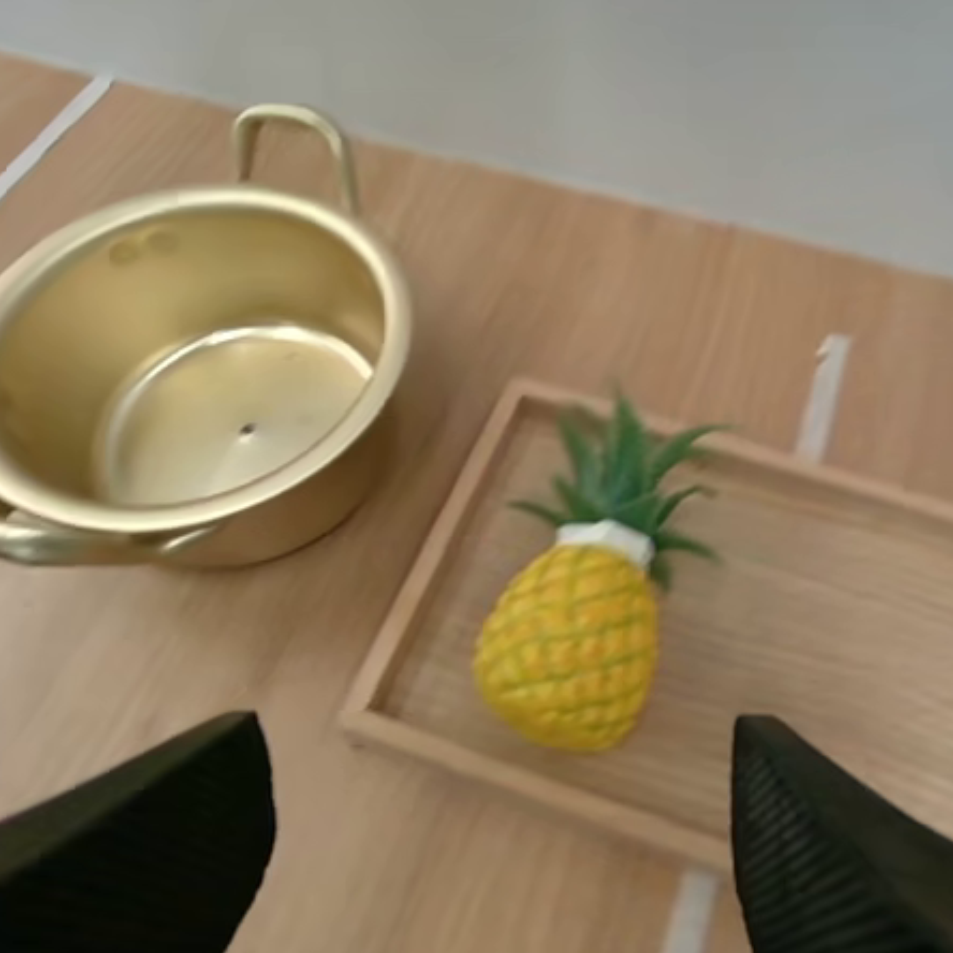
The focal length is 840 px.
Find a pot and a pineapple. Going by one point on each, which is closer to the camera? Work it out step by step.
Pot: at (172, 380), depth: about 37.0 cm
Pineapple: at (569, 638), depth: about 25.3 cm
Compare the depths: 25.3 < 37.0
Closer: pineapple
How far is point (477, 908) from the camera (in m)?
0.272
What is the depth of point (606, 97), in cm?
39.7
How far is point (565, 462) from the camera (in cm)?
35.1
